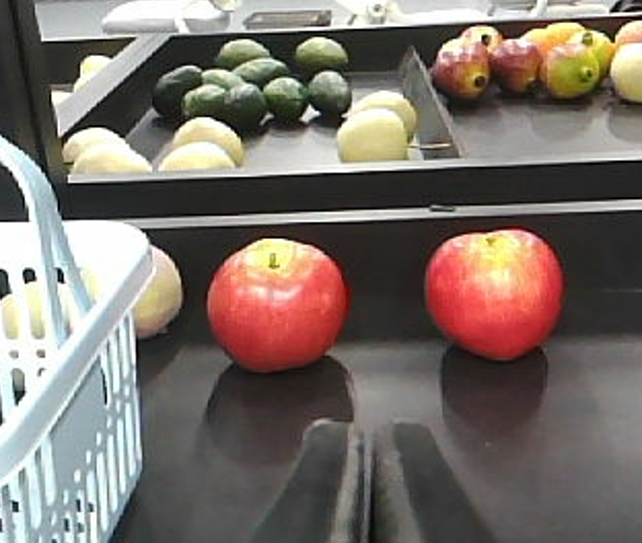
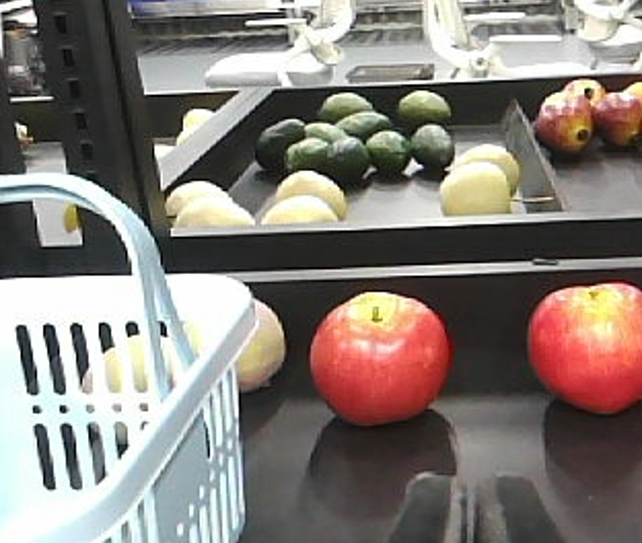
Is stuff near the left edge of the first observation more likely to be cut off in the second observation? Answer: no
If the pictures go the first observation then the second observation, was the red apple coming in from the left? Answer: yes
